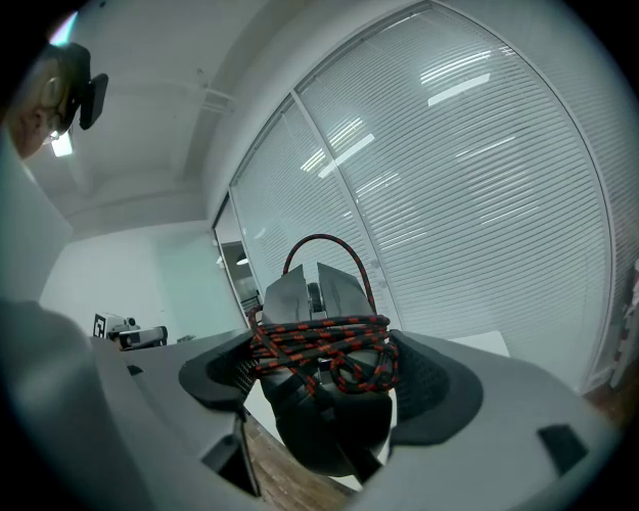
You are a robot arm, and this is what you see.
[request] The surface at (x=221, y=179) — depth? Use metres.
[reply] About 1.579 m
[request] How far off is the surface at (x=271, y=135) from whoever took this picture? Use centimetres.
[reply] About 103.5 cm
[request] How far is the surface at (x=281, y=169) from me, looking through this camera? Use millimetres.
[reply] About 1025 mm
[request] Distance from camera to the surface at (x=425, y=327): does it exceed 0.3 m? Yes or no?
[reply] Yes
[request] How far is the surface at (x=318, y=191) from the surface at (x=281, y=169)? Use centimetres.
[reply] About 40.4 cm
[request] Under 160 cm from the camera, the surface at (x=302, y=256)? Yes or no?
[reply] Yes
